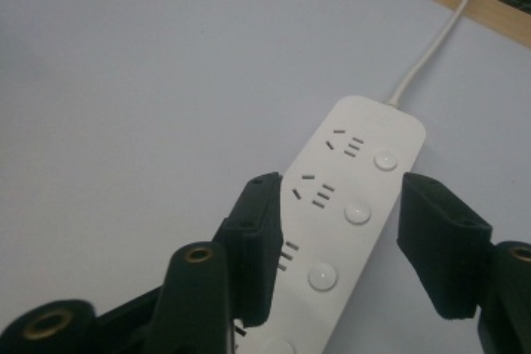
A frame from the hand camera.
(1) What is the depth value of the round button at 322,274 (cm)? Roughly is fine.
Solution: I'd say 17 cm.
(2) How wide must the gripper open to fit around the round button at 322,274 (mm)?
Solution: 14 mm, roughly.
